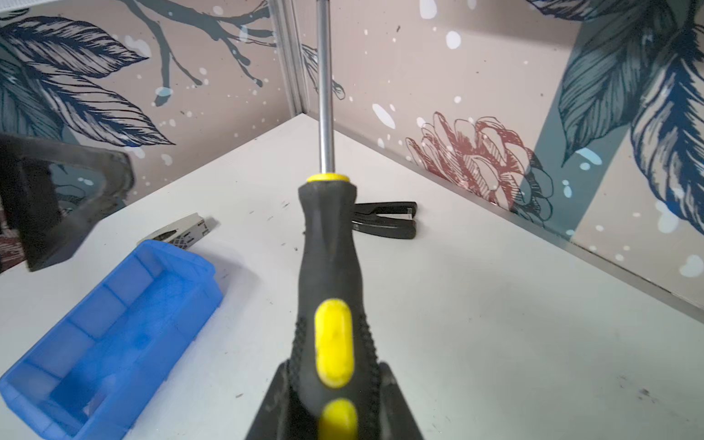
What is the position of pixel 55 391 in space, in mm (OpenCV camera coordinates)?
(-346, 187, 349)

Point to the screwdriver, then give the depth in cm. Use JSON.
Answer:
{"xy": [326, 241], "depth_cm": 8.7}

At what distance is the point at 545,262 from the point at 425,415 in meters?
0.249

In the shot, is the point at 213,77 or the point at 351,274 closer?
the point at 351,274

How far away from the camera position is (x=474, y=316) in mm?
384

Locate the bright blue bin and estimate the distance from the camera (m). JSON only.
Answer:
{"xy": [39, 409], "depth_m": 0.286}

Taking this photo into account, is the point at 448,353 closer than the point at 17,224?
No

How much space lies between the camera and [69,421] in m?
0.306

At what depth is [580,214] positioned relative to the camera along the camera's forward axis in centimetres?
44.7

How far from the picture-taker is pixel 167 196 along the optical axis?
0.575 metres

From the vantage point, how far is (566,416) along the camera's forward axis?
31.5 cm

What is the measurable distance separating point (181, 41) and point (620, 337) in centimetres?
78.9

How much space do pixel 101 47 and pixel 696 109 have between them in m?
0.806

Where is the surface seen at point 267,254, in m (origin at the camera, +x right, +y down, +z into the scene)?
(-0.131, 0.048, 0.467)

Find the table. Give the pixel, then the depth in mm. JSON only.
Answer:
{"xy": [513, 311], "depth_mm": 386}

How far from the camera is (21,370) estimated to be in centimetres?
31.6

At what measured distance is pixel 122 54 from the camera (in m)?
0.507

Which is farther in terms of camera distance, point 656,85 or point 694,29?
point 656,85

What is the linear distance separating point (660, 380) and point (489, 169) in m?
0.302

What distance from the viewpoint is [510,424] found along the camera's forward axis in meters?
0.313
